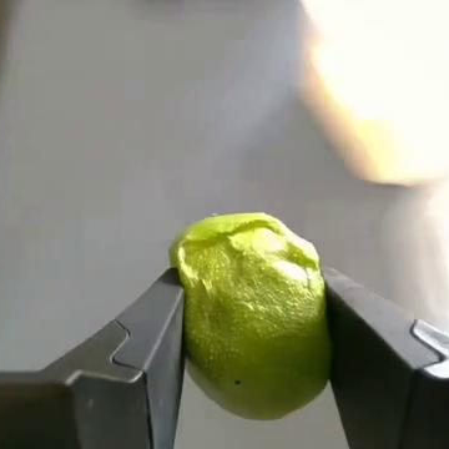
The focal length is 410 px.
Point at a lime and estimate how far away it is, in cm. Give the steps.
Location: (256, 337)
Endpoints: (238, 213), (271, 418)
Span in the image = √((271 - 238)² + (418 - 213)²) = 208 px
Actual span ≈ 4.9 cm
Distance from the camera = focal length × actual span / span in the image = 410 × 4.9 / 208 = 9.7 cm
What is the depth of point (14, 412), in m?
0.03
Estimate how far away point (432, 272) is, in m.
0.28
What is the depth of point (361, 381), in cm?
7.7
